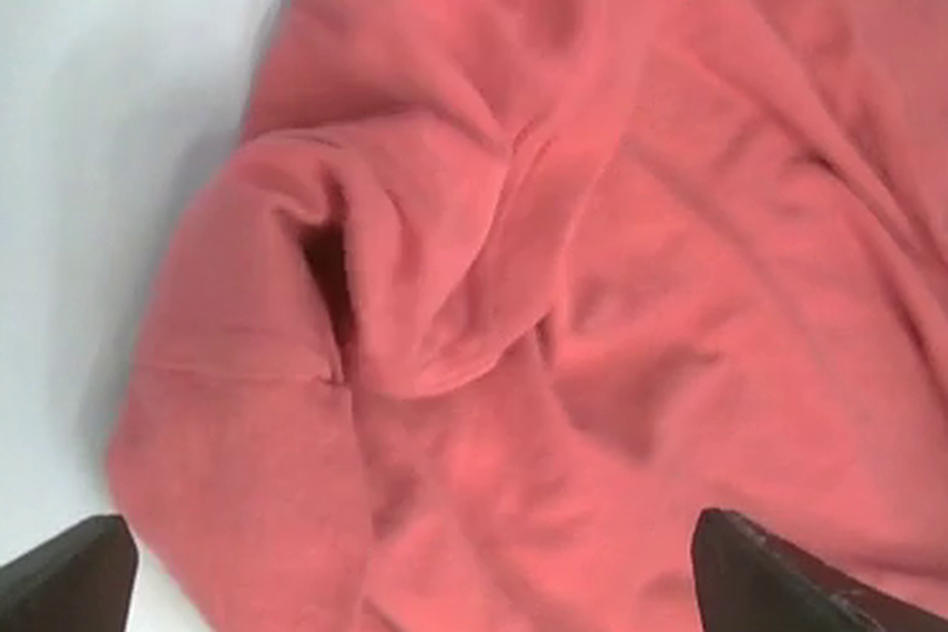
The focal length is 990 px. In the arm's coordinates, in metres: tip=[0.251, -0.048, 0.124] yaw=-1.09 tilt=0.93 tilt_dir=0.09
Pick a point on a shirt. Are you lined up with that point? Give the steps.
Shirt: pixel (666, 312)
Going straight down, the gripper lands at: (214, 468)
Offset right in the image ≈ 0.144 m
Offset up in the image ≈ 0.041 m
Image right, in the arm's axes = (cos(yaw), sin(yaw)) = (cos(-1.09), sin(-1.09)) = (0.462, -0.887)
Image up, in the arm's axes = (-sin(yaw), cos(yaw)) = (0.887, 0.462)
Move = offset right × image right + offset up × image up = 0.144 × (0.462, -0.887) + 0.041 × (0.887, 0.462) = (0.103, -0.109) m
Goal = tip + move = (0.251, -0.048) + (0.103, -0.109) = (0.354, -0.157) m
Length of the move = √(0.103² + (-0.109)²) = 0.150 m
Lined up (within 0.02 m)? 0.150 ≥ 0.02, so no
